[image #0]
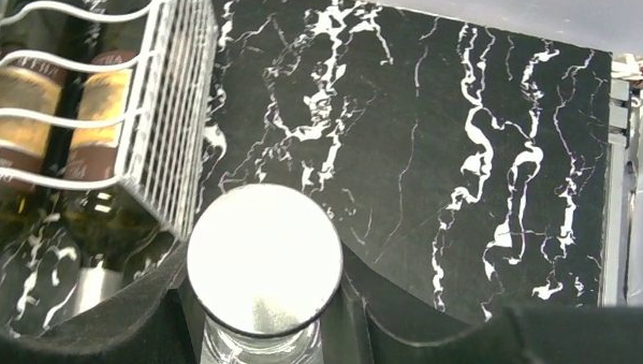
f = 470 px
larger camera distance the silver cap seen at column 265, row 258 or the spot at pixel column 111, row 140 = spot at pixel column 111, row 140
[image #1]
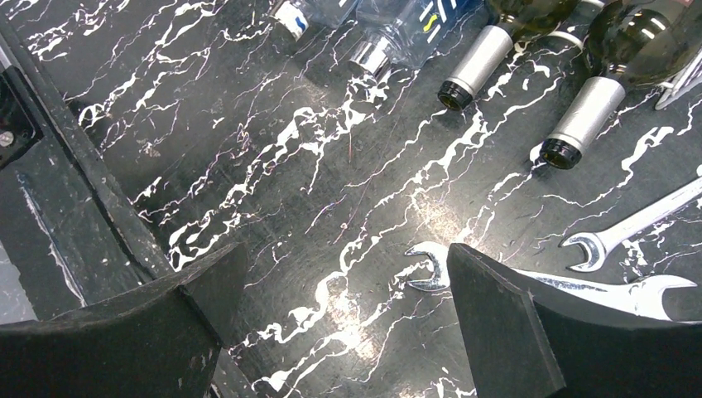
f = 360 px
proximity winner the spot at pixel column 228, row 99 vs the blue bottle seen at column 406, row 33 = blue bottle seen at column 406, row 33
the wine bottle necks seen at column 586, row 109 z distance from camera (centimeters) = 26
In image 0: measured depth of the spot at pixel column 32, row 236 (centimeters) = 35
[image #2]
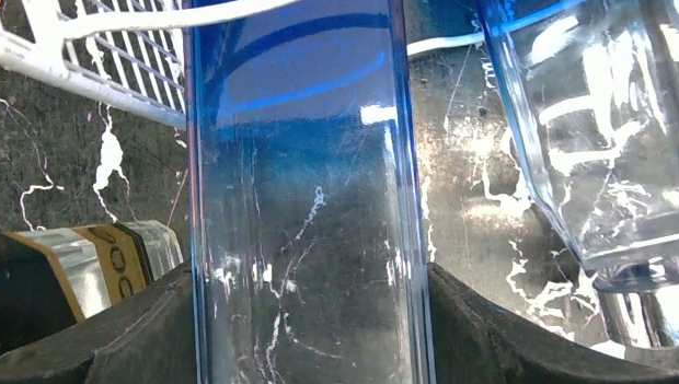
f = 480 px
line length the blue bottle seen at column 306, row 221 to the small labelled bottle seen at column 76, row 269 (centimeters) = 7
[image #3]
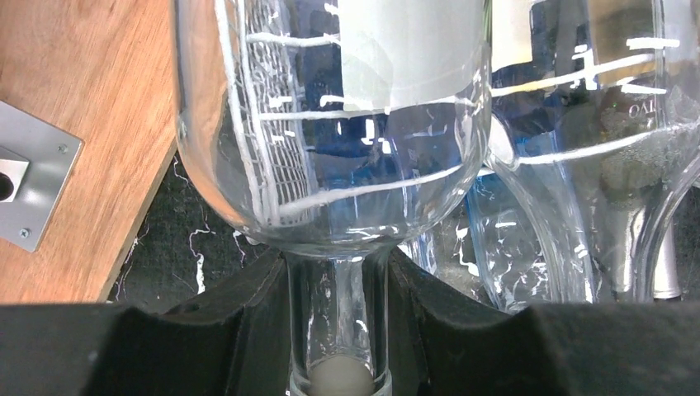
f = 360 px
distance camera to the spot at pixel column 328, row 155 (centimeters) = 10
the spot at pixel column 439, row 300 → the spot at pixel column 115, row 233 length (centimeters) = 29
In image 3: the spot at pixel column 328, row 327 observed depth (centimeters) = 11
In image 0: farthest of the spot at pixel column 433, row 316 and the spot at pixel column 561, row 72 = spot at pixel column 561, row 72
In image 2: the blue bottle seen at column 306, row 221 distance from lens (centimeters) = 12
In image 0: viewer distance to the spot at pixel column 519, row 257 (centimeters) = 37
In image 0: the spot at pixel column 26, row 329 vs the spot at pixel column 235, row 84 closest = spot at pixel column 26, row 329
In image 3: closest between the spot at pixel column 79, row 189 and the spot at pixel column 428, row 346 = spot at pixel column 428, row 346
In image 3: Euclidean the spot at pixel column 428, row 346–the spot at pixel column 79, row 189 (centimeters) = 32
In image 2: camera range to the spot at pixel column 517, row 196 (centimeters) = 22
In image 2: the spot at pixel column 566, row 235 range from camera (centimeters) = 15
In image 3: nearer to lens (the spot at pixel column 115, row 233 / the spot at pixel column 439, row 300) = spot at pixel column 439, row 300
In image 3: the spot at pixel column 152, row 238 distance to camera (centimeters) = 30
